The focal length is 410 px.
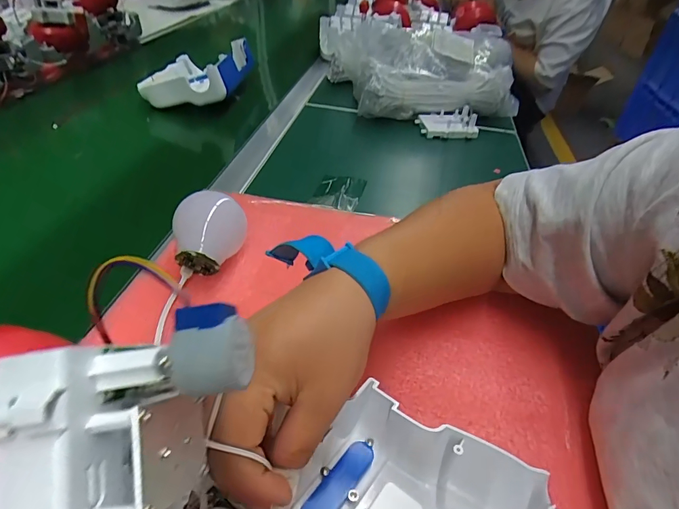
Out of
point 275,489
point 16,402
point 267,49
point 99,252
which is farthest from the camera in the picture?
point 267,49

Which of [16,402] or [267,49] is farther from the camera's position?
[267,49]

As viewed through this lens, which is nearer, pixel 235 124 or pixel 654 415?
pixel 654 415

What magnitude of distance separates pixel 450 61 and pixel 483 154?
0.16 metres

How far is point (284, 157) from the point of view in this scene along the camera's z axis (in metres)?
0.78

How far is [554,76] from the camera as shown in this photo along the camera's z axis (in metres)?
1.04

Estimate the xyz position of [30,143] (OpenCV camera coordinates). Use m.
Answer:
(-0.532, -0.190, 0.704)

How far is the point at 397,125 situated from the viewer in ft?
2.21

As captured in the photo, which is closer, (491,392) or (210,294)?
(491,392)

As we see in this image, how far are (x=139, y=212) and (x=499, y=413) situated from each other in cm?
68.9

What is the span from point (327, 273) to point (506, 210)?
15.8 cm

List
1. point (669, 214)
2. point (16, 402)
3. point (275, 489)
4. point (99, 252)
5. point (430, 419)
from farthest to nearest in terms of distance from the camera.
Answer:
point (99, 252)
point (430, 419)
point (669, 214)
point (275, 489)
point (16, 402)

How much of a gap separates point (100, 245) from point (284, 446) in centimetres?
73.1

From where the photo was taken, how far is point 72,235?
29.65 inches

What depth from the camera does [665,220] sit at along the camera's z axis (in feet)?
0.68

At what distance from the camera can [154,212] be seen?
0.74 m

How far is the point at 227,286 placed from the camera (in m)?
0.34

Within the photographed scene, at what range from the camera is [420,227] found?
0.27m

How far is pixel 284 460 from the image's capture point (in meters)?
0.19

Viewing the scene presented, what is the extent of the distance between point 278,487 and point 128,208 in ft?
2.26

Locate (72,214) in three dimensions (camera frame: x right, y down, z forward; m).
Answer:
(-0.481, -0.072, 0.736)

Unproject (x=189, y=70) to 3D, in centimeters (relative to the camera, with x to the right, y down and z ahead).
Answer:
(-27.3, -33.7, 74.8)

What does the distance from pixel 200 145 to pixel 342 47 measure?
0.32m
